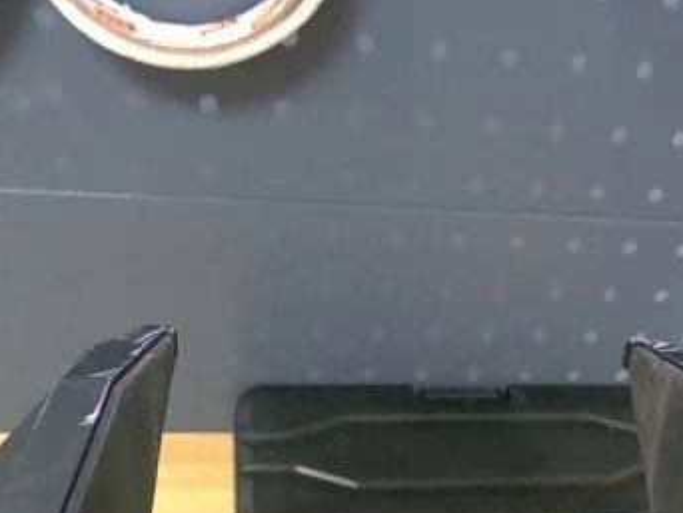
### Is the surface at (114, 76) further away from the camera than the surface at (204, 364)? Format: JSON
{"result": false}

### The black case near (438, 478) farther than the surface at (682, 458) by? [millimetres] A rough figure will do. Format: JSON
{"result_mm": 220}

### Compare the surface at (46, 454) with the surface at (182, 262): which one is closer to the camera? Format: JSON
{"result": "surface at (46, 454)"}

